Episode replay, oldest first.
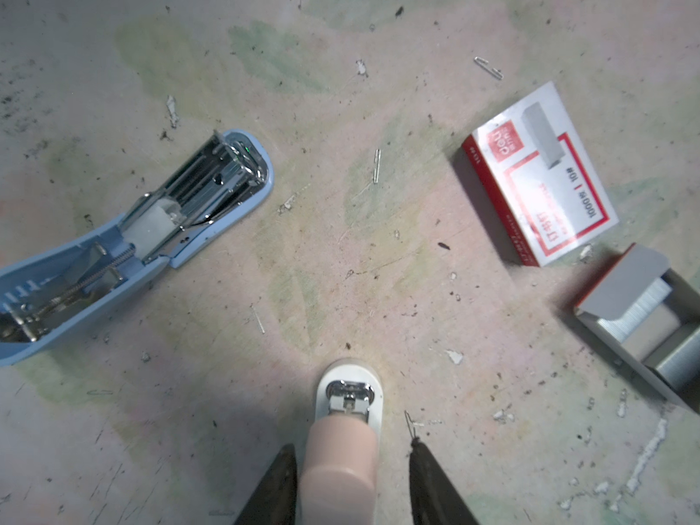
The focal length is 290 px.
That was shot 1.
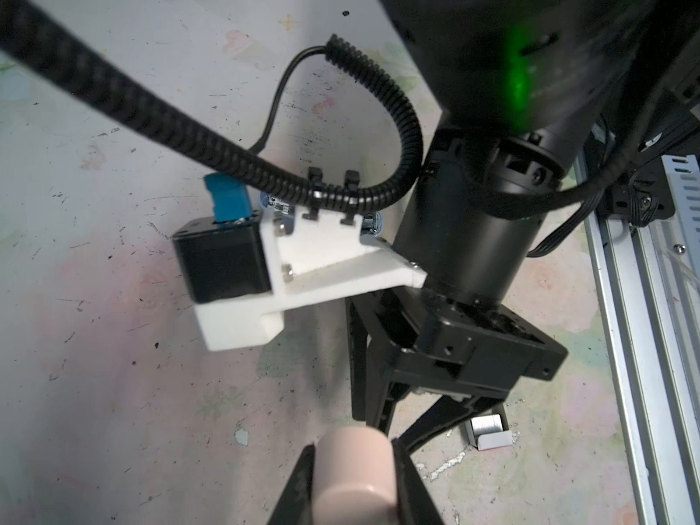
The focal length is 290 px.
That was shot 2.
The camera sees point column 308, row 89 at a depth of 13 inches.
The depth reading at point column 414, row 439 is 6 inches.
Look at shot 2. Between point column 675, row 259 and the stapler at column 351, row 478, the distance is 15 inches.
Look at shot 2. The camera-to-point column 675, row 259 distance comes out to 11 inches.
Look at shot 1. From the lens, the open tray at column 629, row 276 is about 4 inches away.
